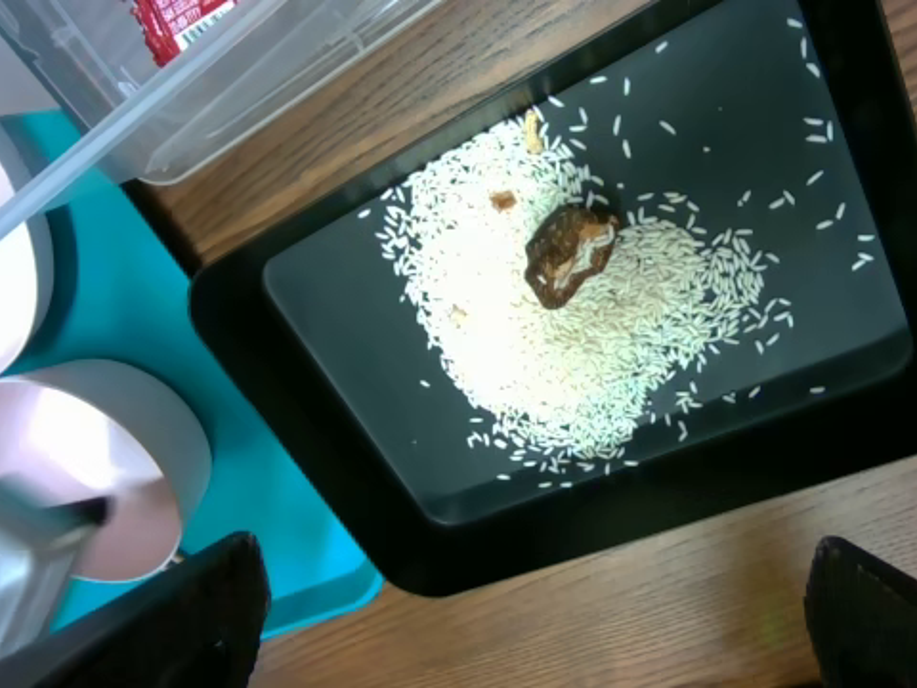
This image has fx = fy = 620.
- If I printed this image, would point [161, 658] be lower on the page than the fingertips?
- yes
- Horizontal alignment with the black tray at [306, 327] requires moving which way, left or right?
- left
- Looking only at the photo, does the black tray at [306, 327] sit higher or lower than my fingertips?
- higher
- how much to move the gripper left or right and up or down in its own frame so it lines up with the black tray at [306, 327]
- 0.108 m to the left, then 0.044 m down
